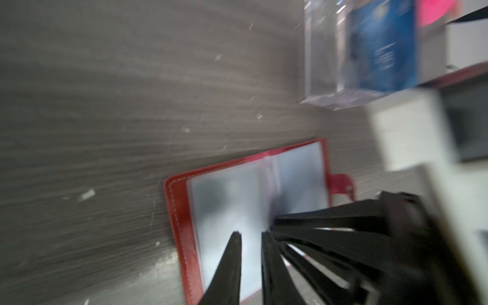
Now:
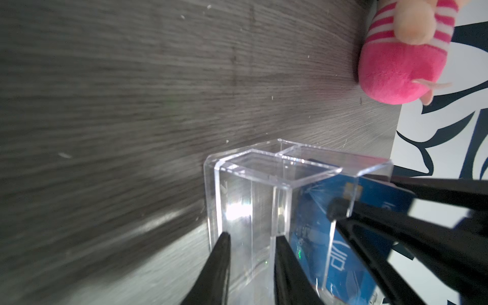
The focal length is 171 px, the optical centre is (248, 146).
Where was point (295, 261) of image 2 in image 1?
on the gripper
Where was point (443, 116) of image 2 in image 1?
out of view
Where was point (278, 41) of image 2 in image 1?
out of view
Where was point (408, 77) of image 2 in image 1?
out of view
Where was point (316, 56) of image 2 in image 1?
out of view
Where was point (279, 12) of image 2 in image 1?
out of view
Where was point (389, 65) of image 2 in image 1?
out of view
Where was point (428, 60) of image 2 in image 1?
out of view
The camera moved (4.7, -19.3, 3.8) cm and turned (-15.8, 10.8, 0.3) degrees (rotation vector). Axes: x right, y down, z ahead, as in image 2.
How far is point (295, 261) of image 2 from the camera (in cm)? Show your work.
Match in image 1: it moves with the camera, so can't triangulate
Depth by eye ≈ 7.1 cm
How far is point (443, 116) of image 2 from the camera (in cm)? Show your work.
Match in image 1: out of view, so can't triangulate
Depth by eye ≈ 43.0 cm
